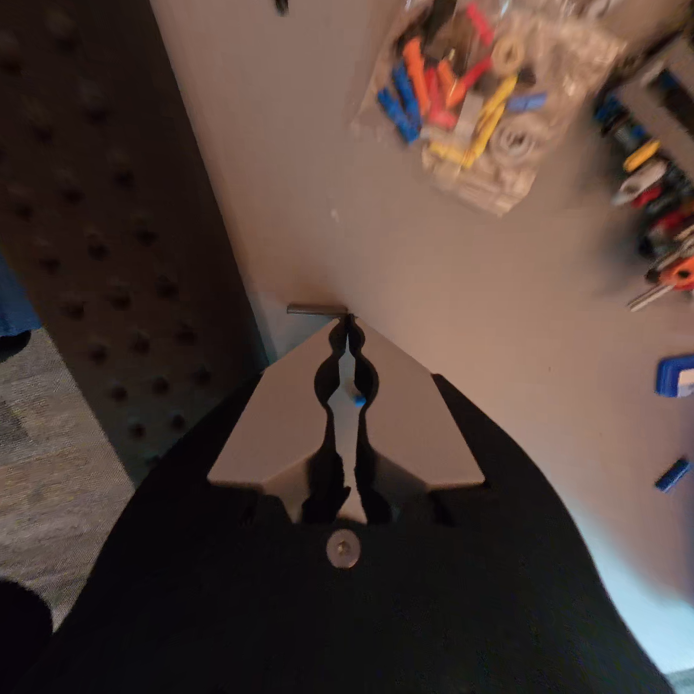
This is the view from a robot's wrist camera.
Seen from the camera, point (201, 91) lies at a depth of 12.6 centimeters.
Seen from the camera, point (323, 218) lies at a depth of 14.1 centimeters.
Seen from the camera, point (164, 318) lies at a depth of 13.3 centimeters.
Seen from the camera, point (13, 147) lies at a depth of 11.4 centimeters.
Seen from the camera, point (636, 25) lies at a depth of 12.1 centimeters.
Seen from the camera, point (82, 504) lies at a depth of 104.1 centimeters.
